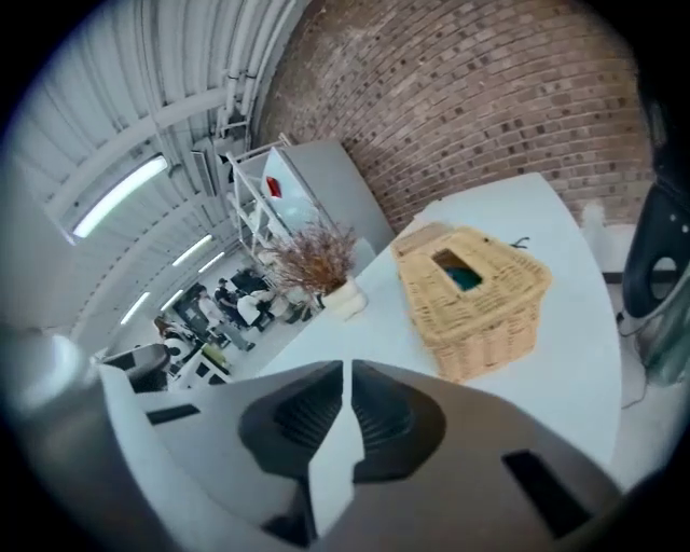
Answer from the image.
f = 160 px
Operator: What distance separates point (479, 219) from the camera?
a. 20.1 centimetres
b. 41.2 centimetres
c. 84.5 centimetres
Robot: b
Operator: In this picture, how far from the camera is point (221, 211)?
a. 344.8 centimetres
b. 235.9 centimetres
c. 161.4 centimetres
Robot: a
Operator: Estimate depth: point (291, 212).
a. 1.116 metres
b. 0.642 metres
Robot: a
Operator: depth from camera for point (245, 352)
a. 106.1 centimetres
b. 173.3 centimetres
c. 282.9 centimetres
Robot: c
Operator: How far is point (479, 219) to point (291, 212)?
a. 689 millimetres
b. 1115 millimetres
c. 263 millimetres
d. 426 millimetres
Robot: b
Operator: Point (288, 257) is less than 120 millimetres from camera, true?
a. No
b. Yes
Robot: a
